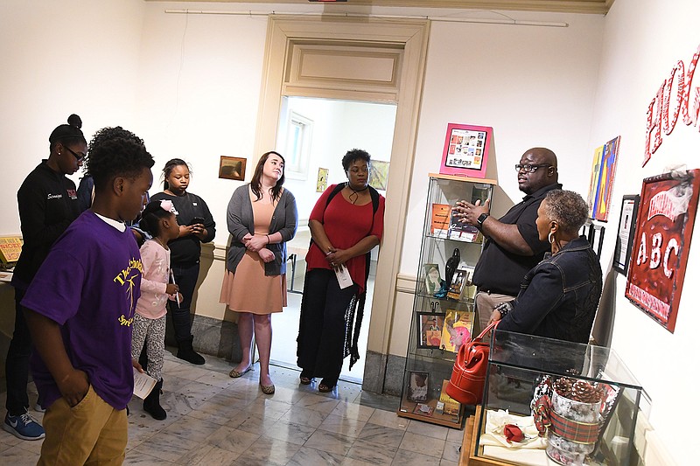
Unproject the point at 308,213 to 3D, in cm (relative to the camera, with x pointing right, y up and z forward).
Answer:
(-63, 29, 844)

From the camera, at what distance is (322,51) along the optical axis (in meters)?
4.45

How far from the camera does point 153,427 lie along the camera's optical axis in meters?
3.31

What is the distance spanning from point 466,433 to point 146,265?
200cm

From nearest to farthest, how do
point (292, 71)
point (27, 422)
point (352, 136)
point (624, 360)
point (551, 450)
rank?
1. point (551, 450)
2. point (624, 360)
3. point (27, 422)
4. point (292, 71)
5. point (352, 136)

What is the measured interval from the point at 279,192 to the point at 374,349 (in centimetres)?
139

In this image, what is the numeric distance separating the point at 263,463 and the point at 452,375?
124 centimetres

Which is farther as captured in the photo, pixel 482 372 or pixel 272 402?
pixel 272 402

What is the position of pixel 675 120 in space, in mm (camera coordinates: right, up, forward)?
(1091, 378, 1871)

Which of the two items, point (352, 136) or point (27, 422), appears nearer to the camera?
point (27, 422)

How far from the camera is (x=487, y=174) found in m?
4.02

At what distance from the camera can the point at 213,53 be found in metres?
4.65

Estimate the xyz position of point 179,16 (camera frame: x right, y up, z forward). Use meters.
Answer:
(-1.44, 1.84, 4.73)

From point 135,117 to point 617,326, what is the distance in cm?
418

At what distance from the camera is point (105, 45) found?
4.45 meters

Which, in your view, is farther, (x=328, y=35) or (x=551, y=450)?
(x=328, y=35)

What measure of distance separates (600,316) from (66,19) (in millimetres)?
4031

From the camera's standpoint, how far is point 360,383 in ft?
14.6

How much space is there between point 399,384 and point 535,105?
2.26 meters

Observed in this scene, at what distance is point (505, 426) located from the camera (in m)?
1.85

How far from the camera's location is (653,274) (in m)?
1.88

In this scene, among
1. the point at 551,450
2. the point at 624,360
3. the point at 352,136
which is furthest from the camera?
the point at 352,136

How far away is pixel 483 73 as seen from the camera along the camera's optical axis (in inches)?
158
